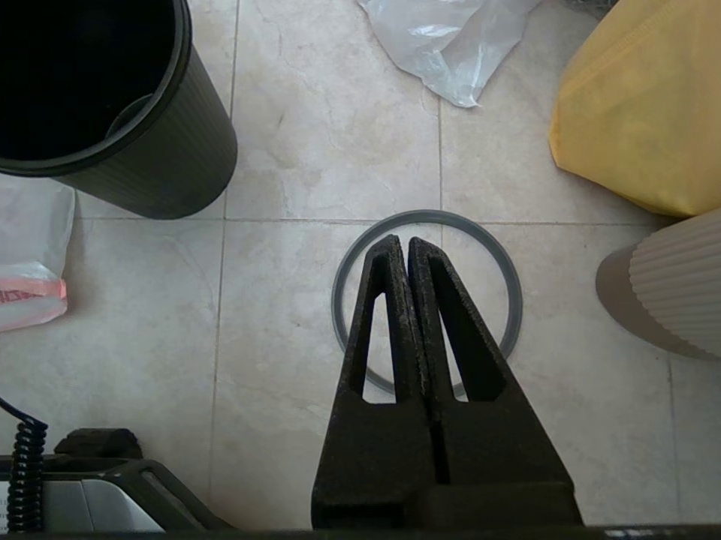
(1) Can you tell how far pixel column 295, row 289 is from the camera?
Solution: 67.0 cm
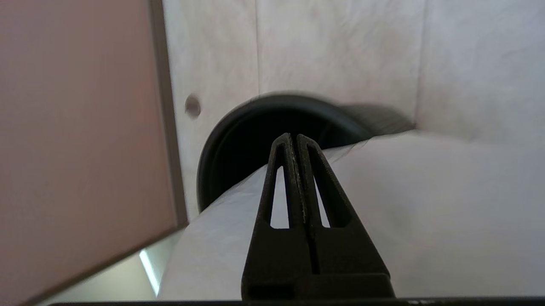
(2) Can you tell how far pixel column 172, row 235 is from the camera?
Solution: 84.1 cm
